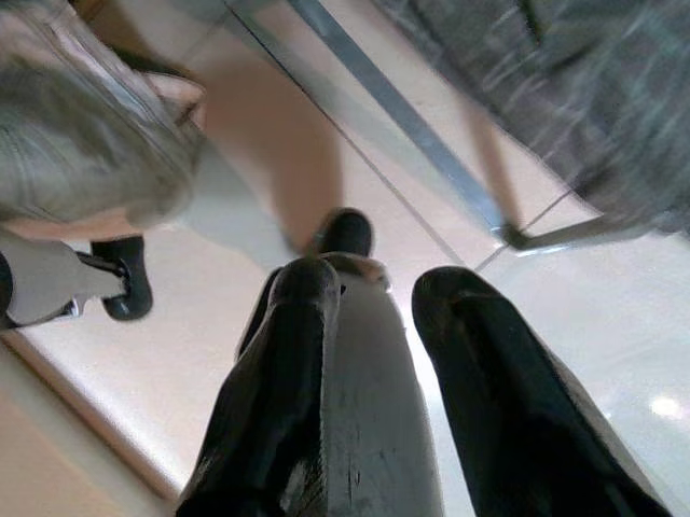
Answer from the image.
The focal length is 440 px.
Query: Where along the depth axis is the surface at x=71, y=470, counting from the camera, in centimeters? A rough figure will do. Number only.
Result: 69
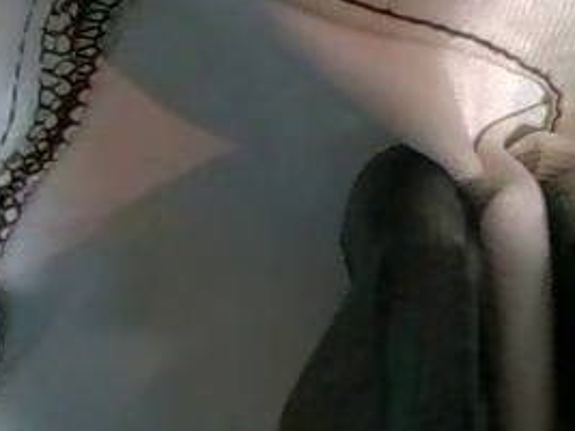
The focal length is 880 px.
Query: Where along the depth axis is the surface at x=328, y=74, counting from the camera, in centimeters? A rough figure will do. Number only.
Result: 9
